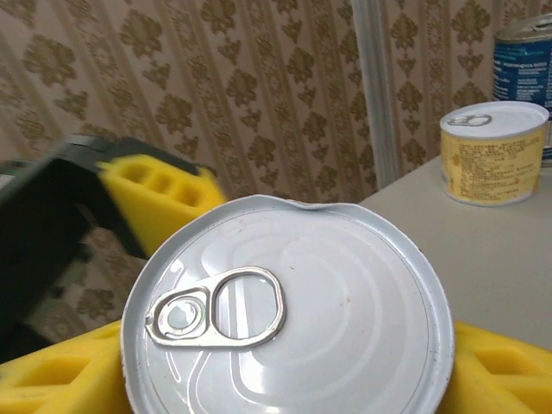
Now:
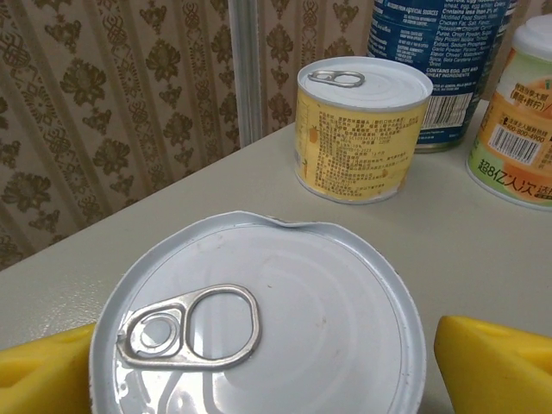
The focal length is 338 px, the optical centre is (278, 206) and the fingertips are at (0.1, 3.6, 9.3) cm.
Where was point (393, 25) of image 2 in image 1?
[511, 77]
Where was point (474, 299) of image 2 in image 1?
out of view
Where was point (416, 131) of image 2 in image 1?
[539, 148]
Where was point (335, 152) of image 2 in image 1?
[474, 169]
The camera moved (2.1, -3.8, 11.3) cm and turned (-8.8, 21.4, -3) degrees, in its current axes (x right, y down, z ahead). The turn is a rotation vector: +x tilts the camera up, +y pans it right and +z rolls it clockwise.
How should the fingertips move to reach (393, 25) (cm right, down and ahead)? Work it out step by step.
Same point in image 1: (511, 77)
Lens distortion: small
Without the rotation = (511, 77) rotated by (8.8, -21.4, 3) degrees = (372, 49)
Disparity in y = 49 - 25 = 24 px
Pixels from centre = 49 - 206 = -157 px
Depth = (focal length * move down - pixels from centre * move ahead) / disparity = (338 * (-3.8) - (-157) * 11.3) / 24 = (-1284.4 - (-1774.1)) / 24 = 489.7 / 24 = 20.4 cm
Right of the camera ~ 7.0 cm
Down from the camera ~ -11.1 cm
Offset = (right, down, depth) - fingertips = (7.0, -11.1, 20.4) - (0.1, 3.6, 9.3) = (6.9, -14.7, 11.1) cm
If I closed now, would that point be between the fingertips? no
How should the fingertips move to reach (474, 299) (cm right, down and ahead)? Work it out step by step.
Same point in image 1: out of view, so can't triangulate
Estimated depth ~ 15.2 cm
Right of the camera = (x - centre x) * depth / focal length = (474 - 278) * 15.2 / 338 = 8.8 cm
Down from the camera = (y - centre y) * depth / focal length = (299 - 206) * 15.2 / 338 = 4.2 cm
Offset = (right, down, depth) - fingertips = (8.8, 4.2, 15.2) - (0.1, 3.6, 9.3) = (8.7, 0.6, 5.9) cm
If I closed now, would that point be between the fingertips? no
